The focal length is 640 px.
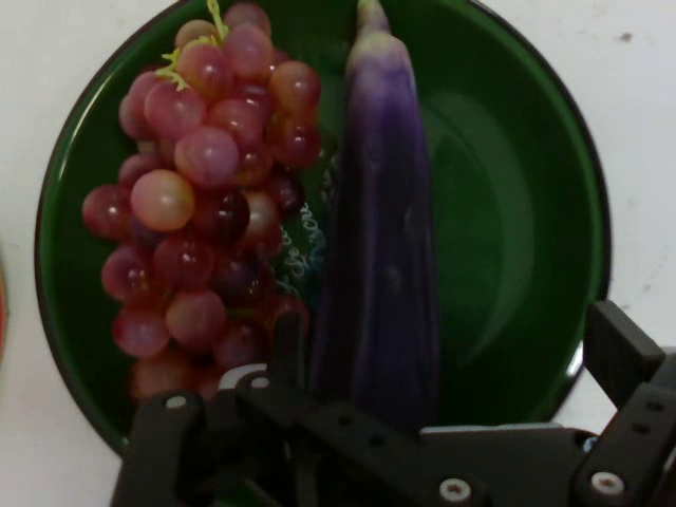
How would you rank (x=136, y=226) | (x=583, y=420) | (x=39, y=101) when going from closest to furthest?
(x=136, y=226)
(x=583, y=420)
(x=39, y=101)

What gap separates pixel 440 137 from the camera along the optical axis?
11.03 inches

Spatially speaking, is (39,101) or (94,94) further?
(39,101)

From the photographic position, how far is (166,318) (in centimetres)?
22.4

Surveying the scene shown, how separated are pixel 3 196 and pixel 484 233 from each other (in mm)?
221

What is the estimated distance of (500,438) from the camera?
11.3cm

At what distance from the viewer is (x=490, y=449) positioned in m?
0.11

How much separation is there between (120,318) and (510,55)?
0.594ft

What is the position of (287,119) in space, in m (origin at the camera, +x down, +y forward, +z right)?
(-0.053, 0.255, -0.020)

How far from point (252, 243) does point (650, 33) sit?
0.20 m

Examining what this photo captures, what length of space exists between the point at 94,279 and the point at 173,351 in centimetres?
5.6

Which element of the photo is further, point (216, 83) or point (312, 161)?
point (312, 161)

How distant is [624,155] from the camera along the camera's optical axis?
0.27 meters

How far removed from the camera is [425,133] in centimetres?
28.2

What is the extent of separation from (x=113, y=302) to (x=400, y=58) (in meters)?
0.15

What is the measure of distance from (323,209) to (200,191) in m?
0.07

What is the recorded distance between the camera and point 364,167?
24.1 centimetres

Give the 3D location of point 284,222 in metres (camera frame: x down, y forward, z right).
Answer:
(-0.013, 0.278, -0.024)

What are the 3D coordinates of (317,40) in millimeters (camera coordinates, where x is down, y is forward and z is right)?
(-95, 287, -10)

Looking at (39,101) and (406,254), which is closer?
(406,254)

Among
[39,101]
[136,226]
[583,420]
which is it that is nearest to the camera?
[136,226]

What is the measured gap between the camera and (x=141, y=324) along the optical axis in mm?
226

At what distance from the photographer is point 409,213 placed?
238 millimetres
